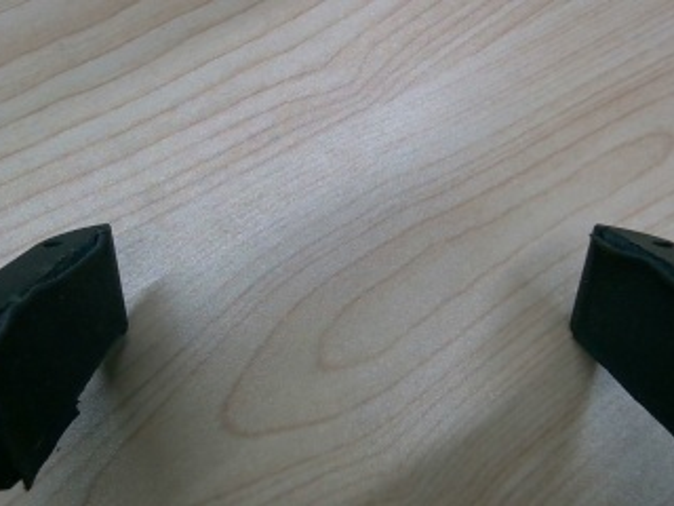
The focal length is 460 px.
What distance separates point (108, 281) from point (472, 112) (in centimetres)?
9.3

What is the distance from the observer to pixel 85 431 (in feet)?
0.275

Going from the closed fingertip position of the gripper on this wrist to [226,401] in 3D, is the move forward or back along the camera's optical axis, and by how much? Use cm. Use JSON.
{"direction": "back", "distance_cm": 2.0}

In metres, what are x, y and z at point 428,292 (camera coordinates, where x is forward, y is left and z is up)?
(0.099, -0.019, -0.008)

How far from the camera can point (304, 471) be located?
0.084 metres

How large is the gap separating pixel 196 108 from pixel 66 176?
1.37 inches

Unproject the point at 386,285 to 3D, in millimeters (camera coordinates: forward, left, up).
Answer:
(99, -10, -7)

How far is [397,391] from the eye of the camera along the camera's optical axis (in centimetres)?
9.0

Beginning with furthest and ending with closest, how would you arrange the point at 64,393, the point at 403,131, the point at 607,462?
the point at 403,131 > the point at 607,462 > the point at 64,393

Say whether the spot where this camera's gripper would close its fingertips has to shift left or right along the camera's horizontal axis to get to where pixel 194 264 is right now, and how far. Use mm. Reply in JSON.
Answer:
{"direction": "left", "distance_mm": 31}

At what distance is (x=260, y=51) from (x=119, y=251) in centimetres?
6.4

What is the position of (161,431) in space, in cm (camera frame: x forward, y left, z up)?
(8.5, 3.3, -3.4)

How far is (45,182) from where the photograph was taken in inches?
4.04

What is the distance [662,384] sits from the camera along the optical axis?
0.071 metres

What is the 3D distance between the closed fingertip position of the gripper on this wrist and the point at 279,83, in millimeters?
43

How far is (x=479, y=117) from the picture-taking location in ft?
0.384

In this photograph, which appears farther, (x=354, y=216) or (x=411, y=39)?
(x=411, y=39)

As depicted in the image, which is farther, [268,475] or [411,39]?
[411,39]

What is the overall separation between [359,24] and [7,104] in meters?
0.094

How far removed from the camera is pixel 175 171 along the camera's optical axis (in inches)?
4.16

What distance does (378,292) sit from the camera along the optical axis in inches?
3.86

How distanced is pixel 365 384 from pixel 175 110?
8.0 centimetres

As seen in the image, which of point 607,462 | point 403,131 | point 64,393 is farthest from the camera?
point 403,131

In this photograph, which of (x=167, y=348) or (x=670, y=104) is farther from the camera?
(x=670, y=104)

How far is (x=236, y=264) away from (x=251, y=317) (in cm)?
1.2

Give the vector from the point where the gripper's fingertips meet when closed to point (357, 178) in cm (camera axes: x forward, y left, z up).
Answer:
(0.0, -0.5, 1.3)

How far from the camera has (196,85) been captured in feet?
0.378
